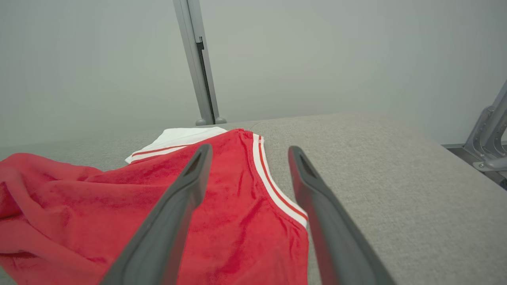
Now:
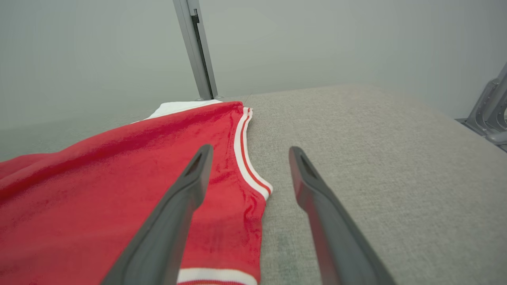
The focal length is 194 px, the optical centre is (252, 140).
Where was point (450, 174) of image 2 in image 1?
[448, 214]
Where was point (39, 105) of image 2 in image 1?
[42, 121]
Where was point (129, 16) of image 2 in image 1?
[137, 41]
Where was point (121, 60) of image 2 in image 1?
[127, 82]
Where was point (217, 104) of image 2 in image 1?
[221, 131]
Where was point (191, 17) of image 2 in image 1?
[197, 44]
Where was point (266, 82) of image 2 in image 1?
[267, 106]
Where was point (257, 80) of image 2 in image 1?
[258, 104]
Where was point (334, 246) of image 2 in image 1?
on the gripper
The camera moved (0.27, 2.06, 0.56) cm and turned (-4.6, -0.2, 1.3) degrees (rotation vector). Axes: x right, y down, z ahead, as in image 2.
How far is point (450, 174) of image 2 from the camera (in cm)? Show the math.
Match in image 1: (448, 214)
Lens distortion: too large to triangulate
Depth by eye ≈ 17.6 cm
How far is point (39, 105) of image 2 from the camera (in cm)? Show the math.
Match in image 1: (42, 121)
Lens distortion: too large to triangulate
Depth by eye ≈ 65.2 cm
